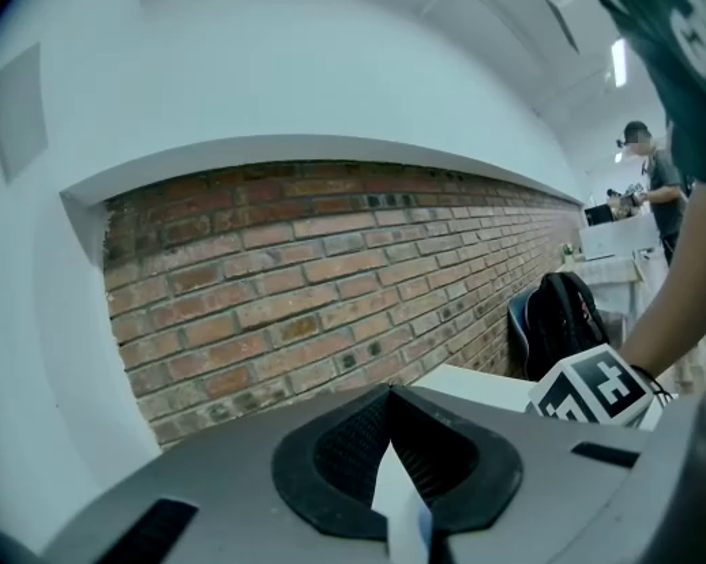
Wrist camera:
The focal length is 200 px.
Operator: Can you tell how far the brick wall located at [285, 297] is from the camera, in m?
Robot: 0.482
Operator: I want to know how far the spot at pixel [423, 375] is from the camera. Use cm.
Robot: 57.7
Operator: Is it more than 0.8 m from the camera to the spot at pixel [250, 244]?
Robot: no
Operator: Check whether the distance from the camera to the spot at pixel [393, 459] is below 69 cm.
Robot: yes
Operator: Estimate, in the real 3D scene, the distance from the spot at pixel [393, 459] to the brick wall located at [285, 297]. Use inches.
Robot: 16.0
